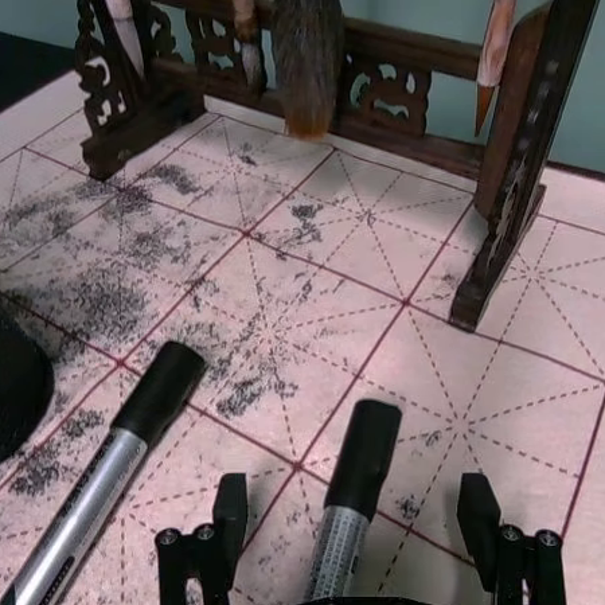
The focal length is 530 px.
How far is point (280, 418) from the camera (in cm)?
23.4
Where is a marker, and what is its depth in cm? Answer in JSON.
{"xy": [163, 390], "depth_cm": 22.7}
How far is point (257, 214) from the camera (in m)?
0.320
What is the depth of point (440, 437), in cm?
22.6
